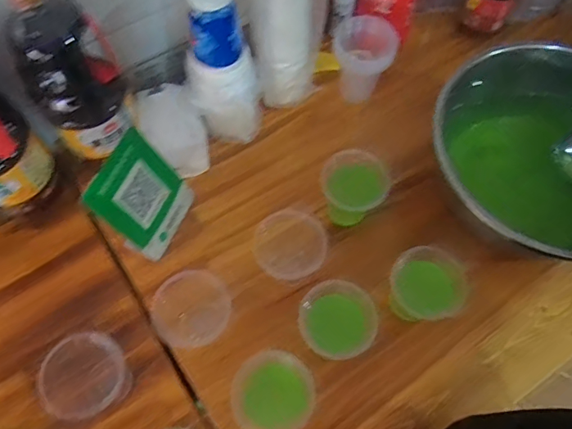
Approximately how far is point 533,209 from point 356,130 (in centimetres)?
30.5

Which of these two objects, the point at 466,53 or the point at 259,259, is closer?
the point at 259,259

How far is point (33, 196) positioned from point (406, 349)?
20.69 inches

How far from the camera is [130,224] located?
1.932 feet

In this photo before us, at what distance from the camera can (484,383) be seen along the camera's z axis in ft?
2.813

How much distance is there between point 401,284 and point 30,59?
0.475 metres

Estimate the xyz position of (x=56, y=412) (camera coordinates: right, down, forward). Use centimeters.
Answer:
(-23.3, 20.1, 48.1)

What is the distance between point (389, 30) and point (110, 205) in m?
0.436

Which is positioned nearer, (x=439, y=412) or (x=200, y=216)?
(x=200, y=216)

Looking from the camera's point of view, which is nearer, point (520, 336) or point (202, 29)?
point (202, 29)

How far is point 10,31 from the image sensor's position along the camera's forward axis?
1.626ft

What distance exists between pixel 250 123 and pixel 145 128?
149 mm

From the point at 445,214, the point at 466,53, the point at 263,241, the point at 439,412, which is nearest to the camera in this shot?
the point at 263,241

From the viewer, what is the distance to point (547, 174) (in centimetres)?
67.6

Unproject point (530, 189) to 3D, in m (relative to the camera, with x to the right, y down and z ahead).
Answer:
(0.358, -0.037, 0.694)

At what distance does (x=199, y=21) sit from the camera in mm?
554

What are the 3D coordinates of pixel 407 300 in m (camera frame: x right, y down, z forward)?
(0.140, 0.099, 0.542)

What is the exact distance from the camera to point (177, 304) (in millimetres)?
589

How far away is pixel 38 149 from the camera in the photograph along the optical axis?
0.618 m

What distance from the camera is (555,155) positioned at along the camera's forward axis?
2.192ft

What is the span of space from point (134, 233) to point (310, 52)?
352 millimetres

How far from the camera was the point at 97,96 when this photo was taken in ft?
1.943

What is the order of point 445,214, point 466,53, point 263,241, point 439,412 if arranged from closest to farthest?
point 263,241, point 445,214, point 466,53, point 439,412
